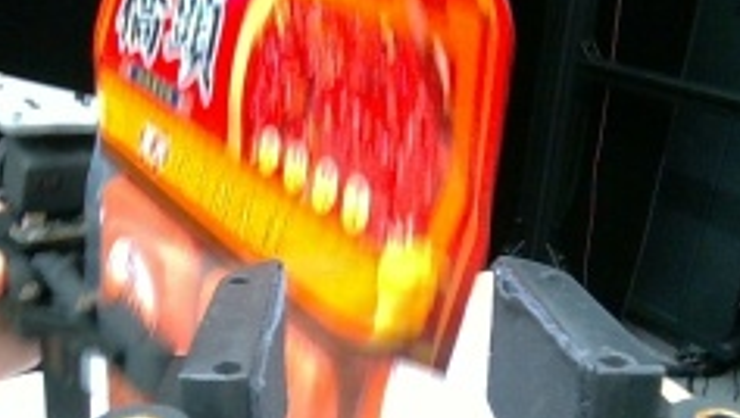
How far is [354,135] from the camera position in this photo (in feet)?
0.536

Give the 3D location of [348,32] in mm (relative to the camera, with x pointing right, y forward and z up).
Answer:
(-5, 162, 41)

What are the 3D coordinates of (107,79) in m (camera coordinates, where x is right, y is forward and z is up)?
(-0.092, 0.236, 0.045)

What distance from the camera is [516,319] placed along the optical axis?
92 mm

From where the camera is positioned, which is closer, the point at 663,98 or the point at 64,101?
the point at 64,101

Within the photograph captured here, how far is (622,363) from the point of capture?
75 millimetres

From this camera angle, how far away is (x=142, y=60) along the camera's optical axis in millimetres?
222

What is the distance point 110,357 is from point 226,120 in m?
0.101

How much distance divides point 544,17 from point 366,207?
148.1 centimetres

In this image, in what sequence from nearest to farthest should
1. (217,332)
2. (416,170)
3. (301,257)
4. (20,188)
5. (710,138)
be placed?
(217,332), (416,170), (301,257), (20,188), (710,138)

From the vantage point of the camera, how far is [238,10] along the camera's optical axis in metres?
0.187

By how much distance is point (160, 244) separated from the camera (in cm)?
22.0

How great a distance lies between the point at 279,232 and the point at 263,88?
3.9 cm

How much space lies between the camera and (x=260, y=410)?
71 mm

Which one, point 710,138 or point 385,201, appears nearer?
point 385,201

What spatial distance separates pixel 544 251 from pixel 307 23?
161.3 centimetres

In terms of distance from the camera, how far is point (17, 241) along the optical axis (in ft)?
0.889

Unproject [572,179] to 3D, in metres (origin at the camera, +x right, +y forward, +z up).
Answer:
(0.476, 1.640, 0.067)

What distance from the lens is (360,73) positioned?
0.527 feet

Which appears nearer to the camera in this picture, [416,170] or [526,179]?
[416,170]

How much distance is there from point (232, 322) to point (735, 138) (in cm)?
170.7

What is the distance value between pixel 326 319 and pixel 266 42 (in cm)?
7.4

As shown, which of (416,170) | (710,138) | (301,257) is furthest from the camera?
(710,138)
